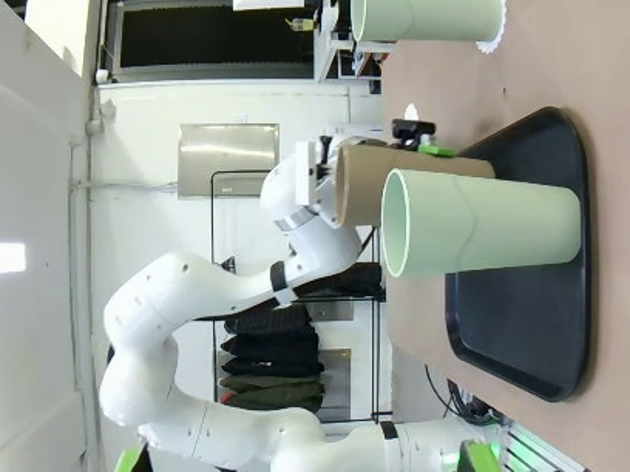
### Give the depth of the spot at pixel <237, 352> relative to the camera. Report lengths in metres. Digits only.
3.76

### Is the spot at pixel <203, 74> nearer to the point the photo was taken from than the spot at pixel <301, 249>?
No.

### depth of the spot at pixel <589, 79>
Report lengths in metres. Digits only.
0.42

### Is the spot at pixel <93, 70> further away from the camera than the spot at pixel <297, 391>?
Yes.

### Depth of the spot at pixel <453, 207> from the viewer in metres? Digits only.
0.41

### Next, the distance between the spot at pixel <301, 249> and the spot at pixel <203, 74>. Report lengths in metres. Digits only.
4.18

